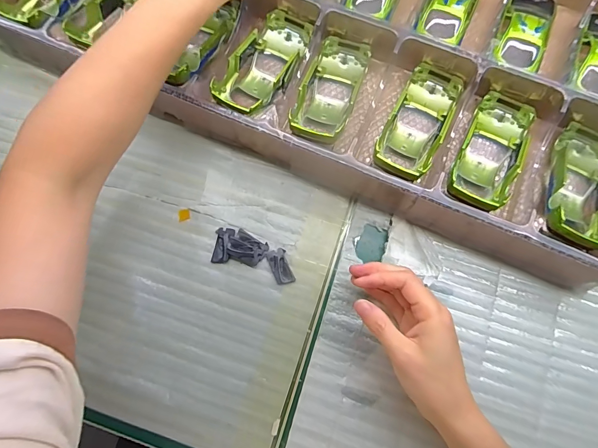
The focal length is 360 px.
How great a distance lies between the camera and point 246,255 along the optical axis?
33.7cm

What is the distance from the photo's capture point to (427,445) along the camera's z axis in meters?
0.30

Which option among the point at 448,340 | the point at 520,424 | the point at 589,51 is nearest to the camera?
the point at 448,340

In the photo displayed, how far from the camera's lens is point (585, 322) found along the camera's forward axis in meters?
0.32

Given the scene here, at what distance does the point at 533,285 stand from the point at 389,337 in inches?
6.39

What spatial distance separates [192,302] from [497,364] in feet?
0.91

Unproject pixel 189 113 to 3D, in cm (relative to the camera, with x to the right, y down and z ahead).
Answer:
(-10.6, -10.7, 34.9)

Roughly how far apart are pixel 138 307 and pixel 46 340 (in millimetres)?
139

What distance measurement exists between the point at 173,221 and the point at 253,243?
0.08 meters

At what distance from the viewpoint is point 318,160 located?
1.182ft

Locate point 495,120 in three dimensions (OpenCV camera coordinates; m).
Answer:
(0.200, -0.105, 0.367)

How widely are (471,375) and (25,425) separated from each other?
0.32 m

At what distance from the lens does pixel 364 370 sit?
31.6 centimetres

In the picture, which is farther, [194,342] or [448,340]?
[194,342]

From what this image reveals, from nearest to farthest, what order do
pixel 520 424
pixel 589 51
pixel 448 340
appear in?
1. pixel 448 340
2. pixel 520 424
3. pixel 589 51

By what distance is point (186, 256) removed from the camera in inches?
13.51

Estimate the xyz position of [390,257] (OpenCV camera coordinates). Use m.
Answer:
(0.084, 0.031, 0.333)

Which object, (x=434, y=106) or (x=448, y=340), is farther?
(x=434, y=106)

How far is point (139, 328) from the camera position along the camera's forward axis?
0.33m

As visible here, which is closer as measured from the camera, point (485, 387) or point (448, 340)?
point (448, 340)

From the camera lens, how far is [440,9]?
1.205 ft

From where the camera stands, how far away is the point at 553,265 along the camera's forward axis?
1.000ft

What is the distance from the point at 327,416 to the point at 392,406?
0.182 feet
